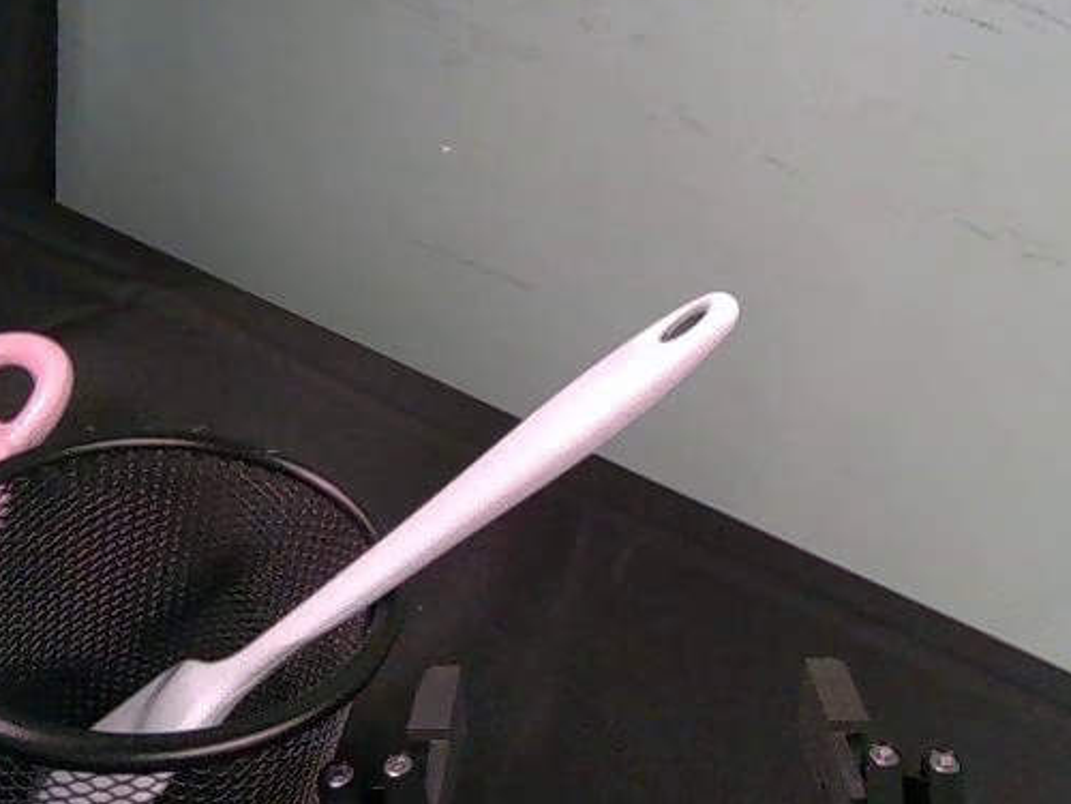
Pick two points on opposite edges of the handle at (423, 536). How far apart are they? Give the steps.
Actual size ≈ 12.7 cm
Opposite edges: (229, 682), (736, 301)
Size in pixels = √((736 - 229)² + (682 - 301)²) = 634 px
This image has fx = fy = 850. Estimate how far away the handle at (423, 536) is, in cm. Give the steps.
Distance from the camera = focal length × actual size / size in pixels = 850 × 12.7 / 634 = 17.0 cm
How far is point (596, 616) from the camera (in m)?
0.34
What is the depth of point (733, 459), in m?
0.76
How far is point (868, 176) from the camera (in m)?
0.64
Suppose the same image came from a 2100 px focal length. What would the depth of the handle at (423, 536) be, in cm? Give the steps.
Distance from the camera = focal length × actual size / size in pixels = 2100 × 12.7 / 634 = 42.1 cm
